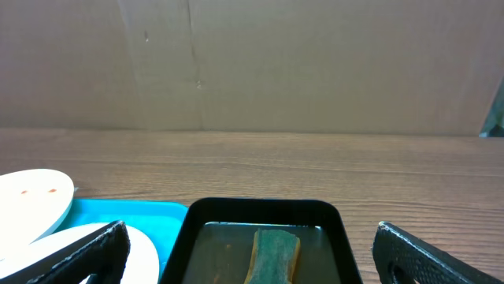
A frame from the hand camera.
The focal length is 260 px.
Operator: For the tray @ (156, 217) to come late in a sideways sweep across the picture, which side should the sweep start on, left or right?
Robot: Right.
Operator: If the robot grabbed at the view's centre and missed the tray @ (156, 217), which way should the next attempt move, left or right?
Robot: Left.
